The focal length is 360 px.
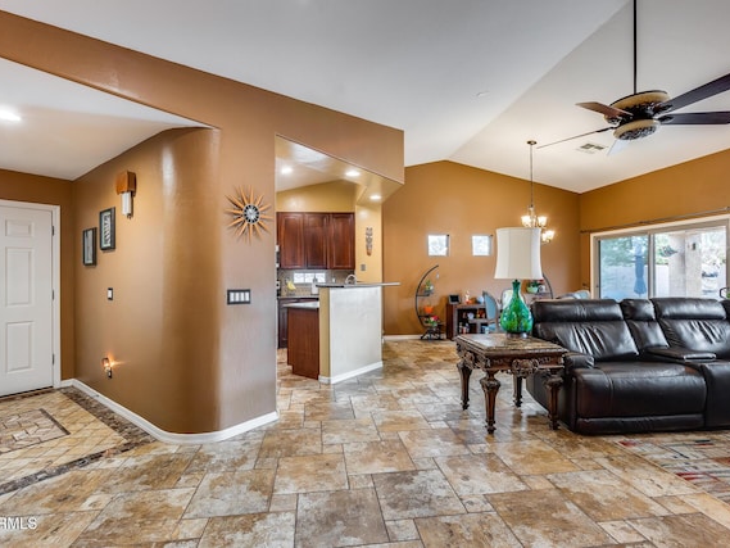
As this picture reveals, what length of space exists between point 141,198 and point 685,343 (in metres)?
5.14

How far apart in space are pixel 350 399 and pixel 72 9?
357 cm

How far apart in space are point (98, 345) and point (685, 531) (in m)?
4.75

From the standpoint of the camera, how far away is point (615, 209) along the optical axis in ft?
23.1

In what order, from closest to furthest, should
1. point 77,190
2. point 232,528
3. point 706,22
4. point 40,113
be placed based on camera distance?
point 232,528
point 40,113
point 706,22
point 77,190

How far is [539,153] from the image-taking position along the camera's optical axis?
631 centimetres

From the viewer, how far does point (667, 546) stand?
1722 mm

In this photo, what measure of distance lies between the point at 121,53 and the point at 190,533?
285cm

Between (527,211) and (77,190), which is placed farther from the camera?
(527,211)

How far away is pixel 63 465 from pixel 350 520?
80.8 inches

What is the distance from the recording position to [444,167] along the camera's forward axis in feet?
24.4

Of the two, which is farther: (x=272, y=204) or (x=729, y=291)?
(x=729, y=291)

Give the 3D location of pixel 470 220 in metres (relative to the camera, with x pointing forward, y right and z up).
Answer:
(7.54, 2.16, 1.11)

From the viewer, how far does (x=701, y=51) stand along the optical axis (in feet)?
11.2

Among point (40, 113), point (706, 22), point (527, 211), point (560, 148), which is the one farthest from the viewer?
point (527, 211)

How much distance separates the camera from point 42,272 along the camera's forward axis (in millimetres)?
3984

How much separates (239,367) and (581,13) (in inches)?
155

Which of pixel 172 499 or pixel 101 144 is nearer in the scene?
pixel 172 499

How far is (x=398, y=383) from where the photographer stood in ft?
14.2

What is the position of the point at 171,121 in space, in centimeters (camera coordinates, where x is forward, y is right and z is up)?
(266, -144, 114)

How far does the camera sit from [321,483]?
2216 millimetres

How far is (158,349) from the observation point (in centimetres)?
287

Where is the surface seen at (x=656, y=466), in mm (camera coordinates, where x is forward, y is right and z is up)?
(2427, 1910, -1265)
